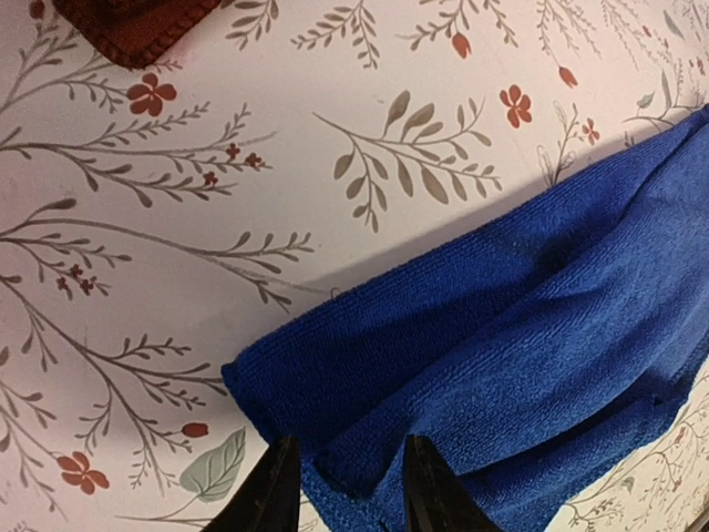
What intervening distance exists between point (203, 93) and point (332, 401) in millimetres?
99

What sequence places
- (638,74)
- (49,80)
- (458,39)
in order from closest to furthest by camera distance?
1. (49,80)
2. (458,39)
3. (638,74)

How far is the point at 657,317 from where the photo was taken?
0.467 ft

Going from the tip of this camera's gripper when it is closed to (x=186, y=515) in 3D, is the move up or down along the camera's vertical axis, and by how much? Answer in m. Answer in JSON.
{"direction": "down", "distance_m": 0.038}

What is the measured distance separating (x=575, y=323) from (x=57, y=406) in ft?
0.586

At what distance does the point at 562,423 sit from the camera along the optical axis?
0.394 ft

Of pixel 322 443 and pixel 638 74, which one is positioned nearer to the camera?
pixel 322 443

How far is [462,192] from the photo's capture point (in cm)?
12.2

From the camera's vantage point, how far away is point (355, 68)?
110mm

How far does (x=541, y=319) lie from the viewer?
0.113 meters

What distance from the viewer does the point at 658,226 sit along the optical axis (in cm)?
13.8

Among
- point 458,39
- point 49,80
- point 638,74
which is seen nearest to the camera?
point 49,80

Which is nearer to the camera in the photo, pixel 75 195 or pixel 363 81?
pixel 75 195

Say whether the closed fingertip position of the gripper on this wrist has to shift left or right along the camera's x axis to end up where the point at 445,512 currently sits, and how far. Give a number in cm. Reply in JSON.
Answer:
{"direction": "right", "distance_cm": 1.8}

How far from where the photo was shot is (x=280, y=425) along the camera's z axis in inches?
3.98

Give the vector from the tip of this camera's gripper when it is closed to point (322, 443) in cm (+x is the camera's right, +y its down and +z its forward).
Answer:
(-0.9, 0.3, 1.0)

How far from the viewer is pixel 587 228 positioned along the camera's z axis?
13.0 cm

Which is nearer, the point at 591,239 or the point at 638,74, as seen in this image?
the point at 591,239

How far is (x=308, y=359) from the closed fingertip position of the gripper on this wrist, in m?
0.029

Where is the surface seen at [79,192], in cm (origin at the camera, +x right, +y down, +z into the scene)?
(-8.0, -2.0, 9.0)

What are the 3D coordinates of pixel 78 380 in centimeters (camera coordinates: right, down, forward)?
(-8.5, 3.7, 9.3)

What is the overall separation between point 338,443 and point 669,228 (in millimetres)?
183

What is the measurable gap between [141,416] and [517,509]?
0.149 meters

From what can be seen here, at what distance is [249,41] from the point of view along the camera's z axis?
10.1 cm

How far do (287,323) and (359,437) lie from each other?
0.128 feet

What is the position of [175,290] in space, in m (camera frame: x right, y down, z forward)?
(-0.050, 0.009, 0.100)

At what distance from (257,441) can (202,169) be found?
8.5 centimetres
